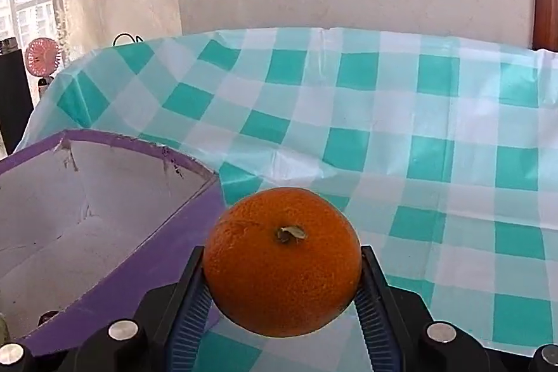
> With the camera as the reference point, is the orange at pixel 281,260 closer or farther than the box at pixel 87,220?
Closer
> Assess: is the orange at pixel 281,260 too wide for a finger spread of 6 cm? (yes/no)
No
> Which direction must the box at pixel 87,220 be moved, horizontally, to be centred in the photograph?
Right
> Which direction, right or left, would a robot push the orange at pixel 281,260 to get it to the box at pixel 87,220?
Left
